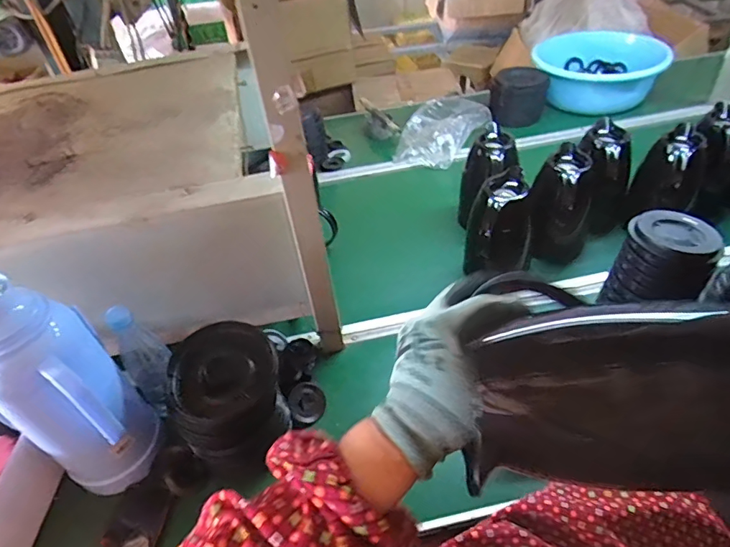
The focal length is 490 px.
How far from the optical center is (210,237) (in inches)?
27.72

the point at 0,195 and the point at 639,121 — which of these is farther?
the point at 639,121

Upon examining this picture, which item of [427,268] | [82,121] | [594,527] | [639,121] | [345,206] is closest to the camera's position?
[594,527]

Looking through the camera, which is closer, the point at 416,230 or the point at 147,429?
the point at 147,429

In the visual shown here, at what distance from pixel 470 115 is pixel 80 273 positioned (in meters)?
1.028

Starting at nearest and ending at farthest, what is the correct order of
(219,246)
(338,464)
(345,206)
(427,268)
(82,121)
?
(338,464)
(219,246)
(82,121)
(427,268)
(345,206)

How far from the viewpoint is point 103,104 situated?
2.980ft

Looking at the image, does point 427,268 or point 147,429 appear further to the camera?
point 427,268

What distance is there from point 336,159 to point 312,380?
2.471ft

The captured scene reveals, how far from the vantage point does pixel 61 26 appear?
4.484 feet

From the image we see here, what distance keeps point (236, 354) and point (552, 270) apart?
0.646 metres

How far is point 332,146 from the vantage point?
1.426 meters

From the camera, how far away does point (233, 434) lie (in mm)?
653

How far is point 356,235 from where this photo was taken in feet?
4.052

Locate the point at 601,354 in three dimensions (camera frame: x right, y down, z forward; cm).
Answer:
(15.7, 5.4, 32.5)

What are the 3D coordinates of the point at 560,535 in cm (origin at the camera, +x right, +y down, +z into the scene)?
(19.6, 26.2, 49.0)

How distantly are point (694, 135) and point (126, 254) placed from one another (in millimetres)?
1050

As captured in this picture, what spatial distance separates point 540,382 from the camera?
319 millimetres

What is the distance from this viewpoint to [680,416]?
1.029ft

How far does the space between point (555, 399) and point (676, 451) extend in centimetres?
8.0

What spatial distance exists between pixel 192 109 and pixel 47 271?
1.226 ft

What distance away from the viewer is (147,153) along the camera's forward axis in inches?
30.85

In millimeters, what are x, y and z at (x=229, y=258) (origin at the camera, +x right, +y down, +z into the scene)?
(-205, -23, 739)
